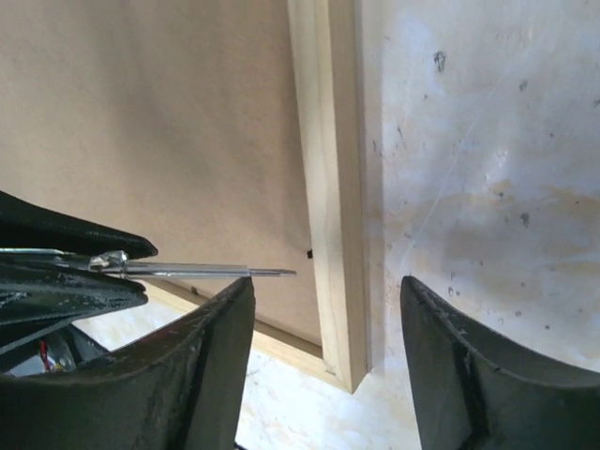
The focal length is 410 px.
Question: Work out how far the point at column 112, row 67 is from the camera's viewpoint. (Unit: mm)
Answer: 219 mm

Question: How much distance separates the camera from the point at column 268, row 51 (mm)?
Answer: 159 mm

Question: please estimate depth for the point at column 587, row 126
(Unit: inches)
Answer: 4.1 in

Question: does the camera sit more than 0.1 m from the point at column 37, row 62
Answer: yes

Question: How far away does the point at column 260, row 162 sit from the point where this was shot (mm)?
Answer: 185 mm

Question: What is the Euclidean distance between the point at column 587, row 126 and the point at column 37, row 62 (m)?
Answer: 0.295 m

